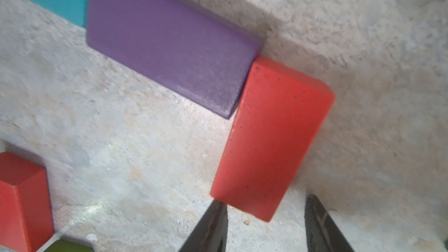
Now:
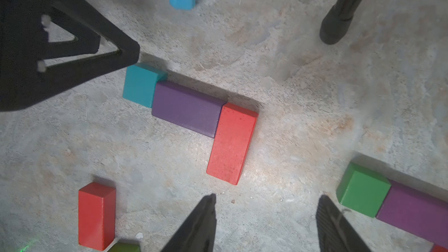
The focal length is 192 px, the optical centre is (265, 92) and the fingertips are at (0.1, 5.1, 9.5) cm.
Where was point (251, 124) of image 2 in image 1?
[318, 112]
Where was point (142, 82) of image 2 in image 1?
out of view
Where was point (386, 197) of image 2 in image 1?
out of view
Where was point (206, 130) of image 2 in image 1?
[213, 100]
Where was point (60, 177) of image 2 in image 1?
out of view
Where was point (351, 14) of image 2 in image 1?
out of view
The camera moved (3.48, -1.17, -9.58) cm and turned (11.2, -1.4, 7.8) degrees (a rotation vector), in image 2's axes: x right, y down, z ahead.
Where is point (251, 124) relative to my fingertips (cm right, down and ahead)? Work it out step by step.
Same point in image 1: (318, 112)
Lens distortion: small
Without the rotation = (318, 112) rotated by (-11.2, 1.4, -7.8) degrees = (330, 143)
Disparity in x = 330 − 251 = 79 px
Pixels from centre = 330 − 265 = 65 px
Depth = (focal length × move right − pixels from centre × move ahead) ÷ disparity = (192 × 3.48 − 65 × (-9.58)) ÷ 79 = (668.16 − (-622.7)) ÷ 79 = 1290.86 ÷ 79 = 16.3 cm
Right of the camera ≈ -1.1 cm
Down from the camera ≈ 2.5 cm
From the fingertips = (right, down, depth) − fingertips = (-1.1, 2.5, 16.3) − (0.1, 5.1, 9.5) = (-1.2, -2.6, 6.8) cm
Between the fingers? no
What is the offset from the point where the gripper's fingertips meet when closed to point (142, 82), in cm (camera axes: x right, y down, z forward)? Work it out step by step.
Same point in image 1: out of view, so can't triangulate
Estimated depth ≈ 16.6 cm
Right of the camera = (x − centre x) × depth ÷ focal length = (142 − 265) × 16.6 ÷ 192 = -10.6 cm
Down from the camera = (y − centre y) × depth ÷ focal length = (82 − 92) × 16.6 ÷ 192 = -0.9 cm
From the fingertips = (right, down, depth) − fingertips = (-10.6, -0.9, 16.6) − (0.1, 5.1, 9.5) = (-10.7, -6.0, 7.1) cm
Between the fingers? no
